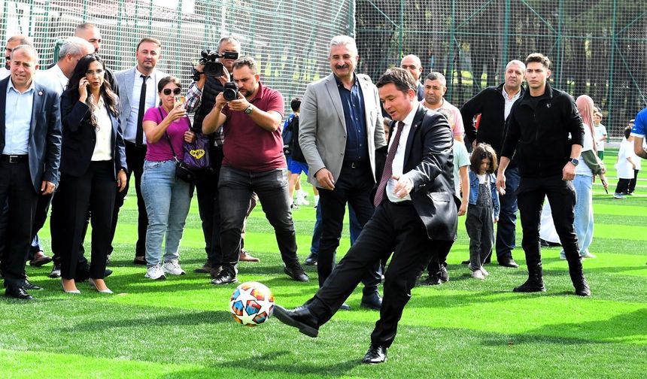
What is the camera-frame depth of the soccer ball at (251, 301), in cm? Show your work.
Edge pixels: (228, 303), (274, 303)
Actual size across the line of sight: about 28.2 cm
Apparent size = 274 - 228 = 46 px
Focal length: about 910 px
Distance from the camera = focal length * actual size / apparent size = 910 * 28.2 / 46 = 557.9 cm
